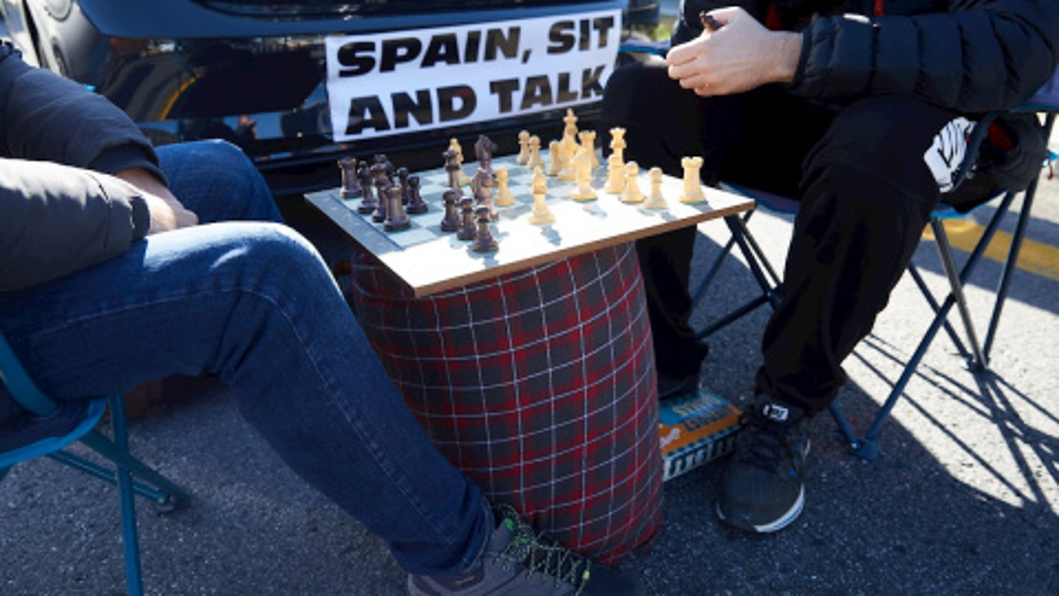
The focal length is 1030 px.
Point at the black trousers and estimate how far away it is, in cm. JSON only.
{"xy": [832, 217], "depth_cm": 149.5}
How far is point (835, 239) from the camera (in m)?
1.498
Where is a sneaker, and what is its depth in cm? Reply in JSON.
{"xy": [766, 469], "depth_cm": 162.8}
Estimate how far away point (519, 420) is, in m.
1.379
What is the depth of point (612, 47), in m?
2.144
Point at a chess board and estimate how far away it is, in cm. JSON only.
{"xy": [515, 228], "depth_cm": 137.8}
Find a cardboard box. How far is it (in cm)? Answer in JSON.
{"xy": [696, 431], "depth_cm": 173.3}
